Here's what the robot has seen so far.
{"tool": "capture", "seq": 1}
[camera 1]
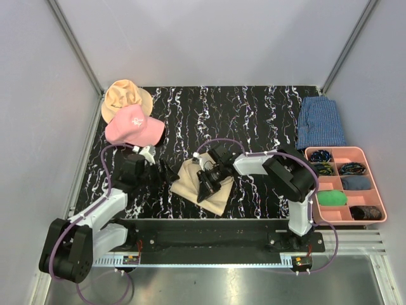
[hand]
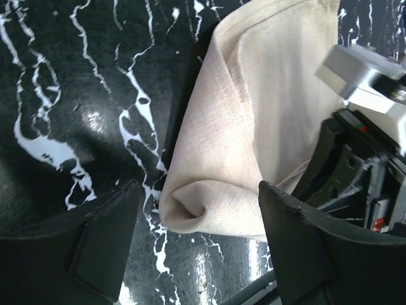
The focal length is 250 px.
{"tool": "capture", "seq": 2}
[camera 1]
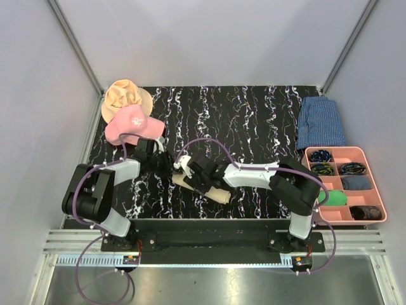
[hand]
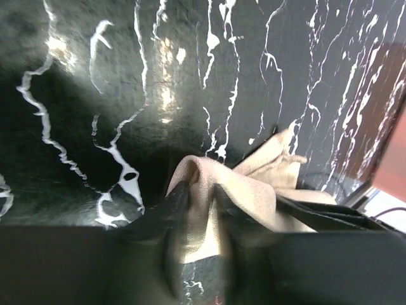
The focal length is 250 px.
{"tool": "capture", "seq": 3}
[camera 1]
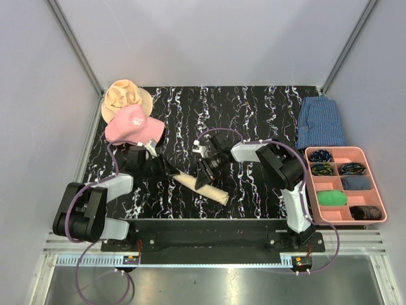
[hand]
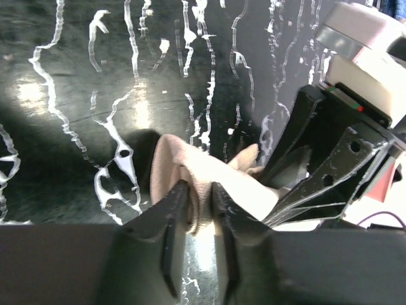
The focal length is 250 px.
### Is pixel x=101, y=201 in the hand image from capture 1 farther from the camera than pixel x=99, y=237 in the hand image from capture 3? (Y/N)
Y

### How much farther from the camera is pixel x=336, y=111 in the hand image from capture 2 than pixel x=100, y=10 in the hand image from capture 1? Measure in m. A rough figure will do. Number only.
0.13

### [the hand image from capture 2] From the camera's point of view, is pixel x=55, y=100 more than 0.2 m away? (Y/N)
N

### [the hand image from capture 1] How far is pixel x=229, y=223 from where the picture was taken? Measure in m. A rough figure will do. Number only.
0.19

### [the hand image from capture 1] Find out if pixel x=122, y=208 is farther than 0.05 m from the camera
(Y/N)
Y

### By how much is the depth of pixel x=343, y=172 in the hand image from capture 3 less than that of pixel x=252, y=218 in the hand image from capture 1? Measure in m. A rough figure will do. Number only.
0.03

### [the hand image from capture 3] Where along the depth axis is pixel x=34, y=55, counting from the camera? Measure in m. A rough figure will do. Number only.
0.10

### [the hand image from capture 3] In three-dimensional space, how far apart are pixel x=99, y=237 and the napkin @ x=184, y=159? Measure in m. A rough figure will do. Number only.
0.11

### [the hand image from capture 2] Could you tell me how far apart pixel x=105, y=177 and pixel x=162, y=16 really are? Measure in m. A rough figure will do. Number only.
0.08

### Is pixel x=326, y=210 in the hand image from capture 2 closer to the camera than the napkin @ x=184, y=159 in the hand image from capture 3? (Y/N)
N

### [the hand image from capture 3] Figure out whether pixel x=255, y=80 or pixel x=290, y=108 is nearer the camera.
pixel x=255, y=80

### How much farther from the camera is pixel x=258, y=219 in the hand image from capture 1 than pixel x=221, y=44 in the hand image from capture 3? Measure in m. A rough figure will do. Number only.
0.03

